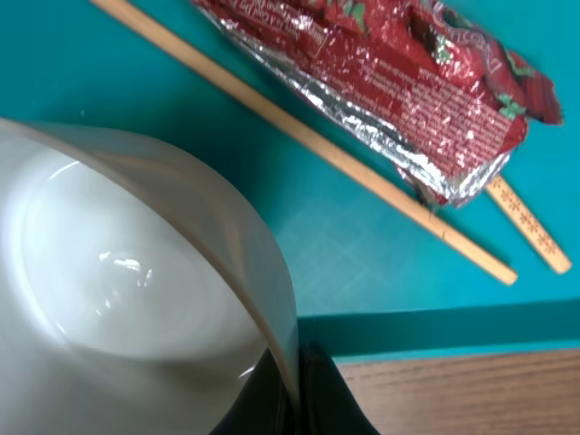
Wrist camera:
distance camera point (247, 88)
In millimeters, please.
137 millimeters
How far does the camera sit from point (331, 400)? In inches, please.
2.5 inches
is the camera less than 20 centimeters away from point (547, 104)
Yes
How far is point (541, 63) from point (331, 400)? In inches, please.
5.3 inches
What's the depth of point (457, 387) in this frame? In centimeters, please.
19.2 centimeters
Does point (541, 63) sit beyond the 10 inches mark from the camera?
No
